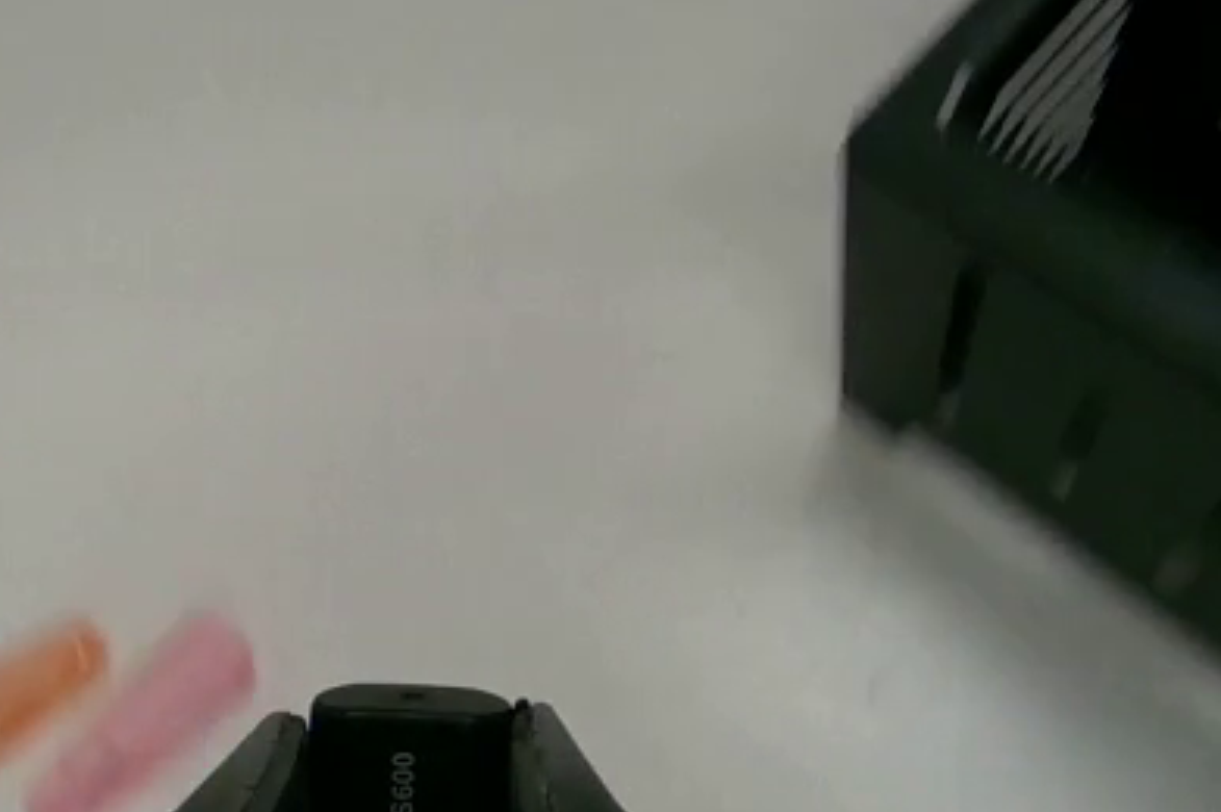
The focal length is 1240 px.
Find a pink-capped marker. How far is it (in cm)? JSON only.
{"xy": [198, 676], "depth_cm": 36.7}
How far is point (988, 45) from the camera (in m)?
0.227
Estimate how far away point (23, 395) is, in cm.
41.1
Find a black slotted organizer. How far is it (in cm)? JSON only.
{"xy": [1150, 195], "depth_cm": 30.8}
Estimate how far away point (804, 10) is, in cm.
36.7
